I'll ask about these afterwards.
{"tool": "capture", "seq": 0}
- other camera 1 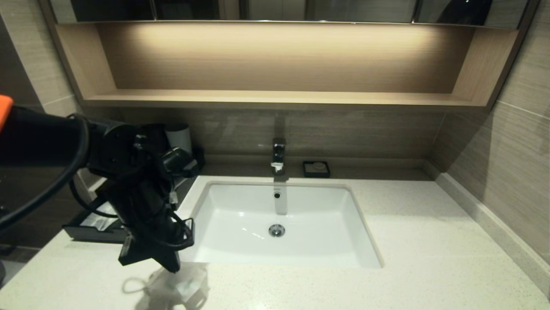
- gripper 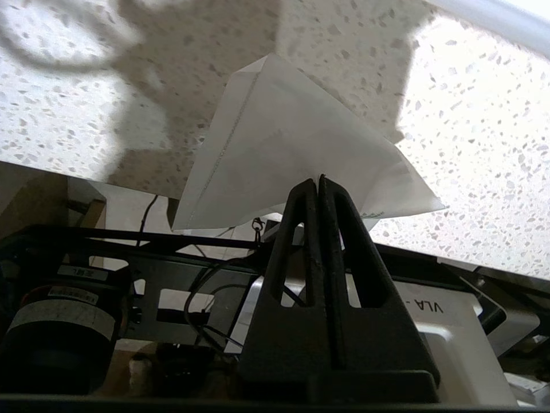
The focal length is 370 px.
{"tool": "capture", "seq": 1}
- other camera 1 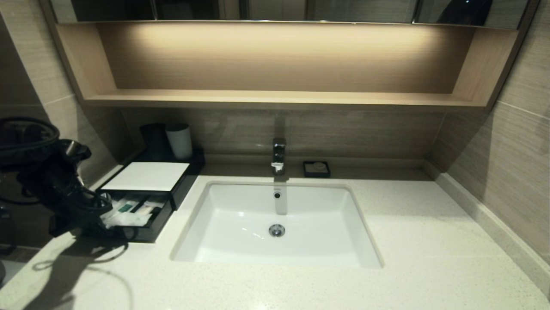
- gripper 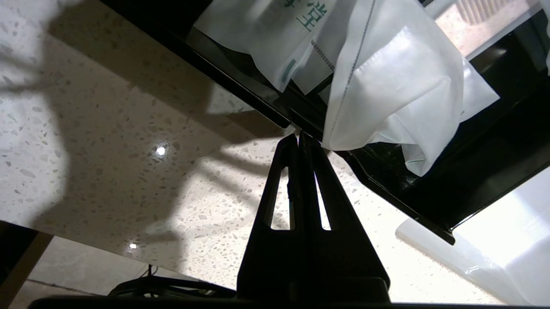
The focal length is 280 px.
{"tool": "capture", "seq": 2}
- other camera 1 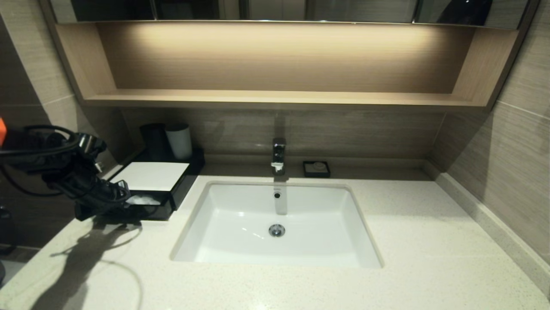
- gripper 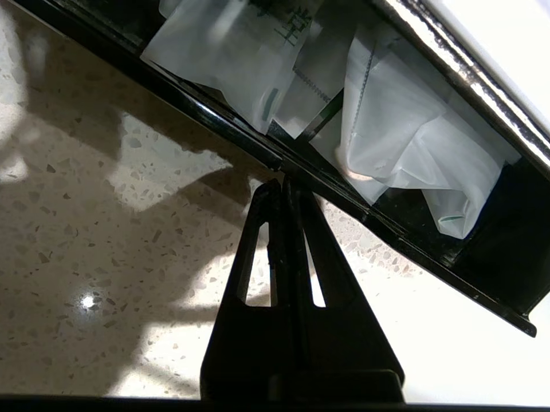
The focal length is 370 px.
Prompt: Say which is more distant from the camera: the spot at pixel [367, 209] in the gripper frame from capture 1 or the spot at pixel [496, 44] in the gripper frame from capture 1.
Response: spot at pixel [367, 209] in the gripper frame from capture 1

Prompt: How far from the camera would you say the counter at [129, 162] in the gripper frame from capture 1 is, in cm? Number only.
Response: 16.1

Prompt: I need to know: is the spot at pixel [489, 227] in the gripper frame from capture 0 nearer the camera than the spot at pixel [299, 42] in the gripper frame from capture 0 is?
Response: No.

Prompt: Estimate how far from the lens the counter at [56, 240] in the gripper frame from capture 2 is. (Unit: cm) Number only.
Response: 14.1

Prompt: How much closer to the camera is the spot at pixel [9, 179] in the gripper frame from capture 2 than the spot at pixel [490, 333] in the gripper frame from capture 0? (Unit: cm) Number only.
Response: 32.4

